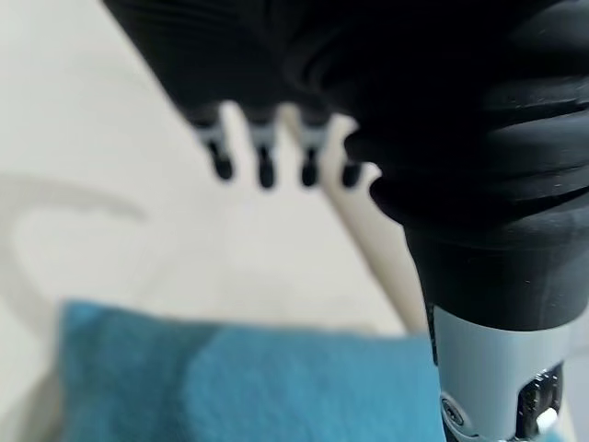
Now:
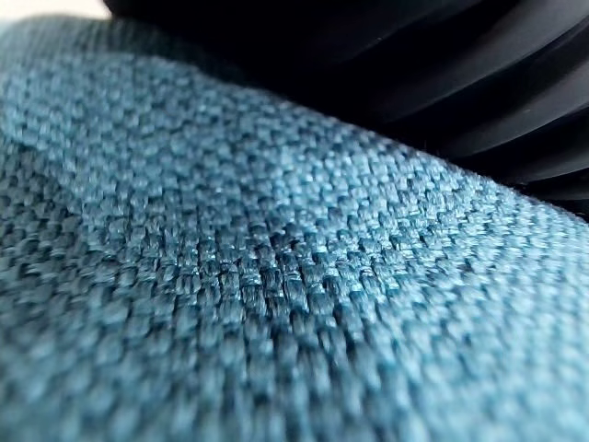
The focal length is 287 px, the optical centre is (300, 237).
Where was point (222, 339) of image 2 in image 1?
out of view
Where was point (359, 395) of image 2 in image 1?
out of view
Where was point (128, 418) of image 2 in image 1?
out of view
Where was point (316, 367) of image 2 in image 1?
out of view
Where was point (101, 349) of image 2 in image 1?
out of view
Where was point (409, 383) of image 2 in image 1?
out of view
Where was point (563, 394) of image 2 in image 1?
out of view
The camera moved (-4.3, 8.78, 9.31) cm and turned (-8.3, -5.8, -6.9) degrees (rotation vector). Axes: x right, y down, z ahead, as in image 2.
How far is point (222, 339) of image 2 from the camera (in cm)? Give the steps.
Same point in image 1: out of view, so can't triangulate
Estimated depth ≈ 4.4 cm
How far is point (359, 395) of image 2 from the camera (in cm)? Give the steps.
Same point in image 1: out of view, so can't triangulate
Estimated depth ≈ 4.3 cm
